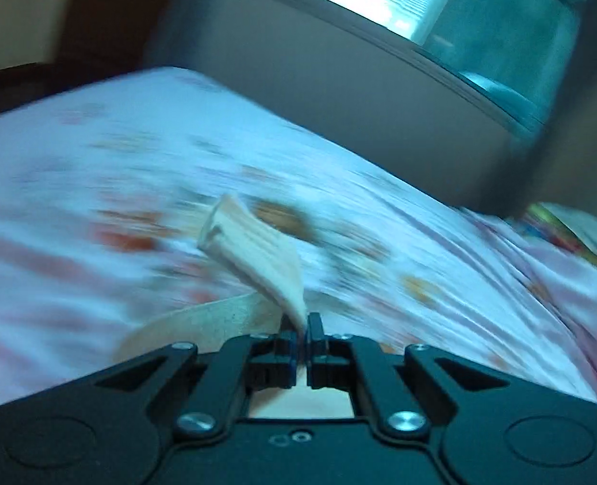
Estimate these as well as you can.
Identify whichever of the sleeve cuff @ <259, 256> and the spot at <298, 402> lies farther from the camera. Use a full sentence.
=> For the sleeve cuff @ <259, 256> versus the spot at <298, 402>, the deeper object is the spot at <298, 402>.
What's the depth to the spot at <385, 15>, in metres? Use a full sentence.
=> Along the camera's viewing axis, the spot at <385, 15> is 1.604 m out.
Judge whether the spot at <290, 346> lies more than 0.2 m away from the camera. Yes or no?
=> no
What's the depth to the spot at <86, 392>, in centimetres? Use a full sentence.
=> The spot at <86, 392> lies at roughly 6.3 cm from the camera.
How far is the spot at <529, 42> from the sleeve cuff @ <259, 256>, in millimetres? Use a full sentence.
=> The estimated distance from the sleeve cuff @ <259, 256> to the spot at <529, 42> is 2225 mm.
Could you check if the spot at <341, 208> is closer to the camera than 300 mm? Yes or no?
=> no
